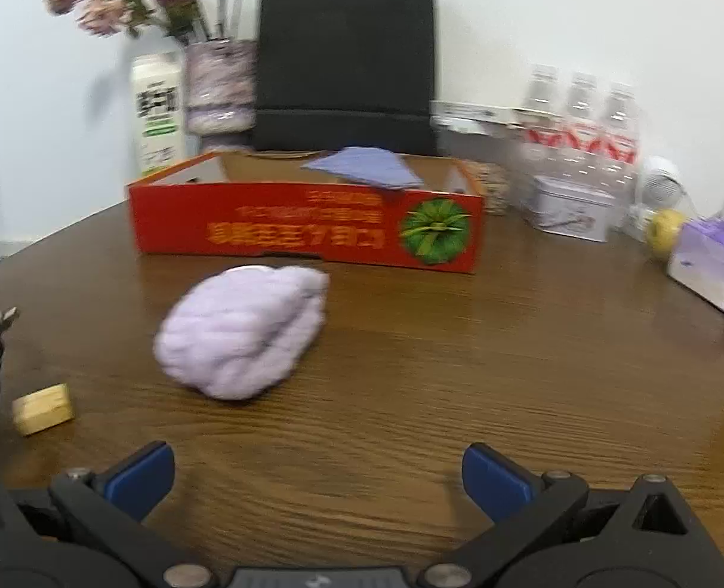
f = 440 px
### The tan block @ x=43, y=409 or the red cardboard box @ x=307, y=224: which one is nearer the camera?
Comparing the tan block @ x=43, y=409 and the red cardboard box @ x=307, y=224, the smaller distance from the camera belongs to the tan block.

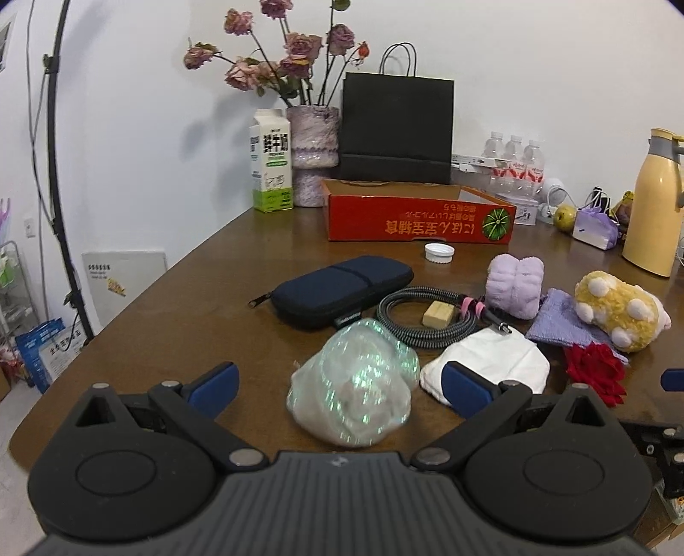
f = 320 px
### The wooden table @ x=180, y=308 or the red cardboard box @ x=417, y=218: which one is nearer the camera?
Comparing the wooden table @ x=180, y=308 and the red cardboard box @ x=417, y=218, the smaller distance from the camera belongs to the wooden table.

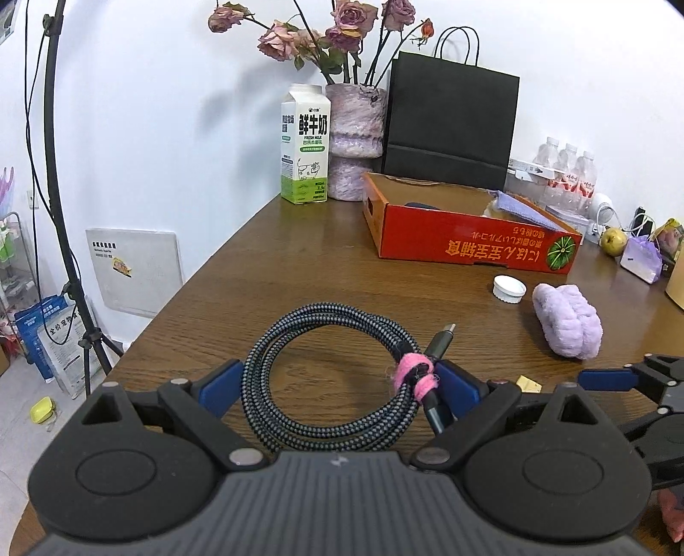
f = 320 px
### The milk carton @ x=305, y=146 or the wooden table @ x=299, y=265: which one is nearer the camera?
Comparing the milk carton @ x=305, y=146 and the wooden table @ x=299, y=265, the smaller distance from the camera belongs to the wooden table.

